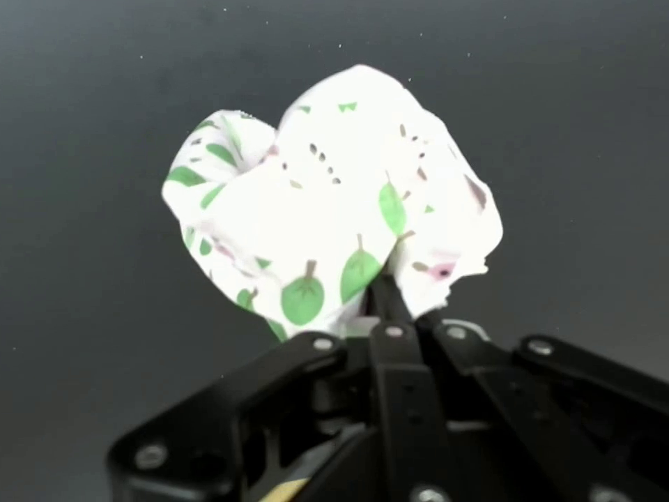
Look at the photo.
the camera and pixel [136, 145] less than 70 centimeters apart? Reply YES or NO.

YES.

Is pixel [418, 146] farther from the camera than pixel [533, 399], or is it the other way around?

That's pixel [418, 146].

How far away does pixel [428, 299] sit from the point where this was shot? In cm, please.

Estimated at 15.6 centimeters.

